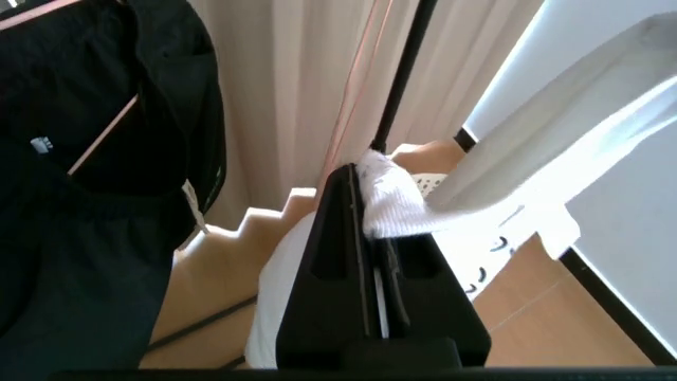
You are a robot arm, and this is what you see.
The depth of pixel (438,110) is 57.4 in.
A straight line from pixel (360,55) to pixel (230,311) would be 36.5 in long.
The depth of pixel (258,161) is 44.6 in.
